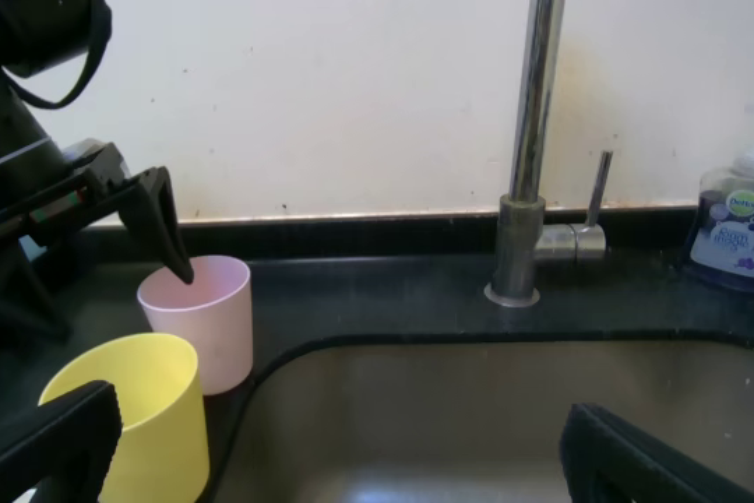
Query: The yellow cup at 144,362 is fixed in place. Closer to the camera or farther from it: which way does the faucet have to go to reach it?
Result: Closer.
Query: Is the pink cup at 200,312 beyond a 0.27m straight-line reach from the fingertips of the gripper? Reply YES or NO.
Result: NO.
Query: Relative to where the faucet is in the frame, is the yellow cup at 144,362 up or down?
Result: Down.
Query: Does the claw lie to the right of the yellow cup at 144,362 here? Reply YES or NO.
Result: YES.
